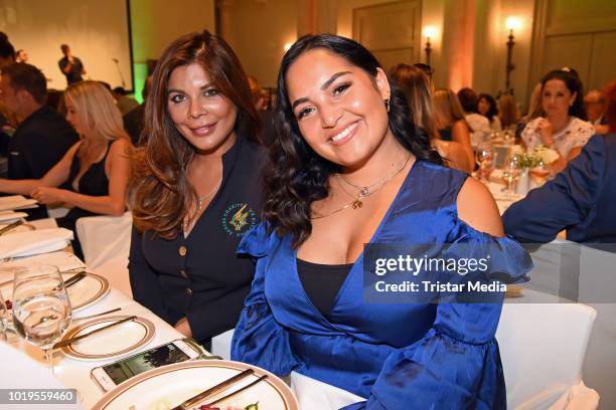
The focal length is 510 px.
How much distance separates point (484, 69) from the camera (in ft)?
34.6

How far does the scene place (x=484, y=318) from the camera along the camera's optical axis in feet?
4.14

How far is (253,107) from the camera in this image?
81.0 inches

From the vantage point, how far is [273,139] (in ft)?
5.81

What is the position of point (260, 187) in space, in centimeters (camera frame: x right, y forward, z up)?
(-18, 194, 7)

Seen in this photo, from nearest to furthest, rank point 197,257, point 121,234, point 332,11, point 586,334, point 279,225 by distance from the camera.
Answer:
point 586,334 → point 279,225 → point 197,257 → point 121,234 → point 332,11

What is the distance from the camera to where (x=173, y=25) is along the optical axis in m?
12.8

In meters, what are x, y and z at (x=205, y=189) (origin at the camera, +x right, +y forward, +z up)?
(-0.41, 2.04, 0.06)

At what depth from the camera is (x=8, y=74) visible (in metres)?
4.13

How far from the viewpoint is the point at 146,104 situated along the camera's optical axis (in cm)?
205

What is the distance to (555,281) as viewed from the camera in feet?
7.11

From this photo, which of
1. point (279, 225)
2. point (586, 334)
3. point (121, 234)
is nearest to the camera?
point (586, 334)

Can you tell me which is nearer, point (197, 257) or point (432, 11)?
point (197, 257)

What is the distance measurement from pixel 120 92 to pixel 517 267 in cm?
943

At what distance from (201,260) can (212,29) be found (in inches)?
516

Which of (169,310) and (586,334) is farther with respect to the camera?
(169,310)

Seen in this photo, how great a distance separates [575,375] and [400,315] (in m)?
0.51

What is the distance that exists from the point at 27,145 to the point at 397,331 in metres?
3.64

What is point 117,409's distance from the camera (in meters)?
0.97

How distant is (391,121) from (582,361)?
857mm

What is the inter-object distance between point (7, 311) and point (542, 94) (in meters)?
4.50

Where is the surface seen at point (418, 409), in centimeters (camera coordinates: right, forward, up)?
(26, 121, -49)

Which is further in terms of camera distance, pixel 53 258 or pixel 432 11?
pixel 432 11
